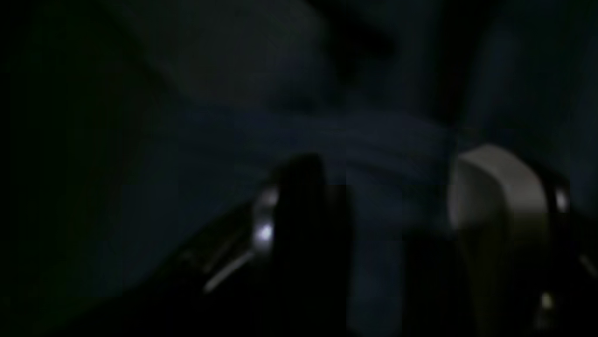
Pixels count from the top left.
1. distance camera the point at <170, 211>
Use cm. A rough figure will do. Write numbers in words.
twenty-four centimetres
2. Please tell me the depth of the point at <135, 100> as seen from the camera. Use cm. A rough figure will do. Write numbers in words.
twenty-eight centimetres
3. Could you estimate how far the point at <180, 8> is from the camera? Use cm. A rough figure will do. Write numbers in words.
twenty-eight centimetres
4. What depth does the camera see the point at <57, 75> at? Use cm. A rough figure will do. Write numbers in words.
thirty-two centimetres
